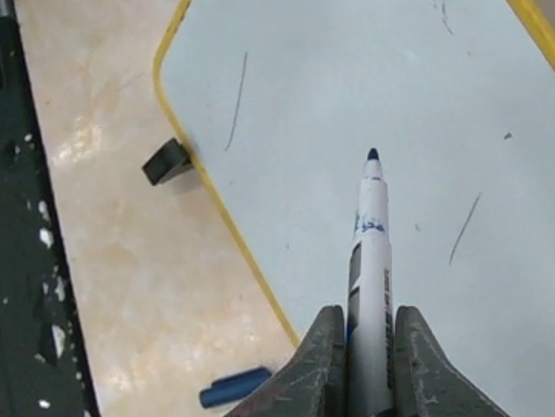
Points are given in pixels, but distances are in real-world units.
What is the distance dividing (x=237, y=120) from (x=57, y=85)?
6.47 inches

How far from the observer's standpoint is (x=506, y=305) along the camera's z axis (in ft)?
0.81

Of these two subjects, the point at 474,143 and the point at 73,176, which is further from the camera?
the point at 73,176

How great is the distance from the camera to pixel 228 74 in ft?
1.06

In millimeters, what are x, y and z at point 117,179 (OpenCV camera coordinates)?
(-93, -17, 419)

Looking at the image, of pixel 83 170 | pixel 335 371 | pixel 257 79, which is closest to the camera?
pixel 335 371

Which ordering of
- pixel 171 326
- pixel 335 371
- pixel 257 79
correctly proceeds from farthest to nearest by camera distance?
pixel 171 326
pixel 257 79
pixel 335 371

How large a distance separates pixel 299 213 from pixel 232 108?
0.06 m

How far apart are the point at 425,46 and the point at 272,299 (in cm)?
17.2

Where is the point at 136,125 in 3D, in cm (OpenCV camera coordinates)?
(-8.3, -5.0, 42.4)

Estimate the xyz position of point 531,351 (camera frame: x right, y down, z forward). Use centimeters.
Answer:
(9.8, 5.5, 24.4)

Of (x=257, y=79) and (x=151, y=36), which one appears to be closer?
(x=257, y=79)

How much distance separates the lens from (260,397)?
0.09m

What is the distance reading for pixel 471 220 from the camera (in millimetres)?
245

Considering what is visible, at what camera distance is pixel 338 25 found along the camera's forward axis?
0.853 feet

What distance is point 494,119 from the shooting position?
0.22 m

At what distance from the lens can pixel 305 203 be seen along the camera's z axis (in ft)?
1.01

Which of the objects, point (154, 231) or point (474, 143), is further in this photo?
point (154, 231)

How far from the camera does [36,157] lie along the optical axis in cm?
43.2

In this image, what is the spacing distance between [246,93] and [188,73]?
0.05 meters

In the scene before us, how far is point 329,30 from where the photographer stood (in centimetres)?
26.4

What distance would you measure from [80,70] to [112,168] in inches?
2.66

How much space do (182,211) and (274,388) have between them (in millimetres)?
320
